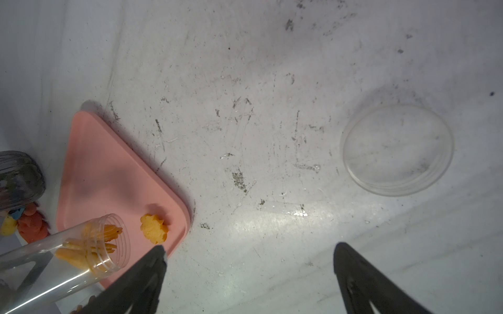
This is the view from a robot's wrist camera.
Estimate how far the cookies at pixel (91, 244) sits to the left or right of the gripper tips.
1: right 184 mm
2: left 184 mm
2
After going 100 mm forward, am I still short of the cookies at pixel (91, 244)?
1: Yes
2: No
2
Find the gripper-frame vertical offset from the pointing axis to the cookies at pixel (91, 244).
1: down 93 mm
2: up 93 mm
1
